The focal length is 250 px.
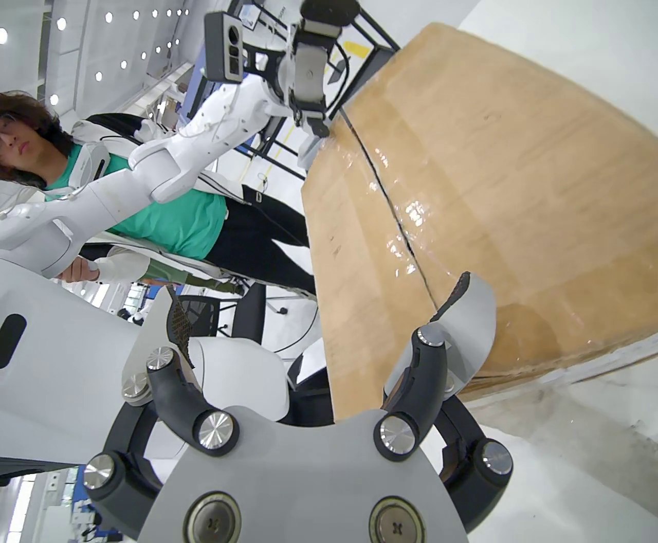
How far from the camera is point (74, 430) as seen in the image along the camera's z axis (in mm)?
279

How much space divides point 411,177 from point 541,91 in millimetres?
96

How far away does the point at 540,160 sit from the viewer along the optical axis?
0.124 m

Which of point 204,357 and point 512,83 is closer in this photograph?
point 512,83

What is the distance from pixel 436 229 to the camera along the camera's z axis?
0.170 metres

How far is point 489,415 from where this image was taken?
0.763ft

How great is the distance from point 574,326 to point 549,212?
5.6 cm

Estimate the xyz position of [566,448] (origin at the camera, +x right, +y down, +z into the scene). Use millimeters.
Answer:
(210, 156, 177)

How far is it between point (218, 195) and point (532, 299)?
886 mm

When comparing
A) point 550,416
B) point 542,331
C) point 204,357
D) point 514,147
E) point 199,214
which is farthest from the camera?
point 199,214

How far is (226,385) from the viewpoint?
410mm

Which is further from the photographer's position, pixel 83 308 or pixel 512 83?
pixel 83 308

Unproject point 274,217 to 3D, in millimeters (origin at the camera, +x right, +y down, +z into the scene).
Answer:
(-165, -168, 937)

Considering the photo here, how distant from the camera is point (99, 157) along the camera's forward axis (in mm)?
659

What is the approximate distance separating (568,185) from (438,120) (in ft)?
0.381

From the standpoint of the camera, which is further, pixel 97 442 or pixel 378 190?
pixel 97 442

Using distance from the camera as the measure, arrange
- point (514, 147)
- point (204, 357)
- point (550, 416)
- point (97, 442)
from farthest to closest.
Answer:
point (204, 357) → point (97, 442) → point (550, 416) → point (514, 147)

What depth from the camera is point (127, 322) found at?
1.302 feet

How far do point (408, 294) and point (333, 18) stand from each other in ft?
0.918

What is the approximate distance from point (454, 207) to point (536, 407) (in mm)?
204

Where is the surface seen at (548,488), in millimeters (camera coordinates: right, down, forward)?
(198, 192, 176)

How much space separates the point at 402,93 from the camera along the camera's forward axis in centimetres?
23.7

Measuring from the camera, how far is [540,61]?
278 millimetres
